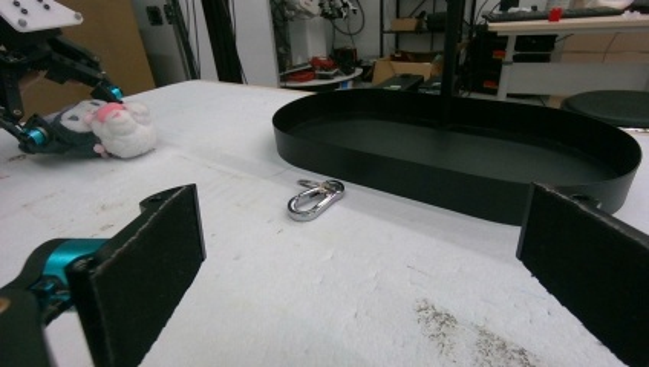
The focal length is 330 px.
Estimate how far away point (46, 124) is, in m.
0.326
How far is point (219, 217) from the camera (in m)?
0.235
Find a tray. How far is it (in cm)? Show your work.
Position in the image: (459, 199)
Endpoints: (275, 137), (633, 177)
Size in pixels = √((633 − 275)² + (177 − 137)²) = 360 px
True size ≈ 24.8 cm
Distance from the camera = focal length × true size / size in pixels = 330 × 24.8 / 360 = 22.7 cm
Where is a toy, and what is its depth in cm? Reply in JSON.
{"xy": [115, 127], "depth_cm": 31.7}
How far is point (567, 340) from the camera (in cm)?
13.6
